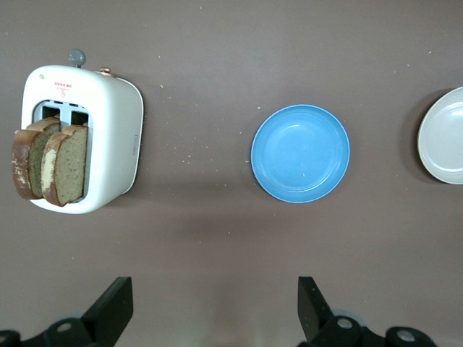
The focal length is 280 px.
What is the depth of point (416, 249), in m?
0.632
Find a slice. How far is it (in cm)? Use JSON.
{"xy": [65, 153], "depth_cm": 36.8}
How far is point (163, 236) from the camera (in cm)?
61.9
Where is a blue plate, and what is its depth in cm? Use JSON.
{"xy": [301, 151], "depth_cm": 57.7}
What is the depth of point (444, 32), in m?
0.536
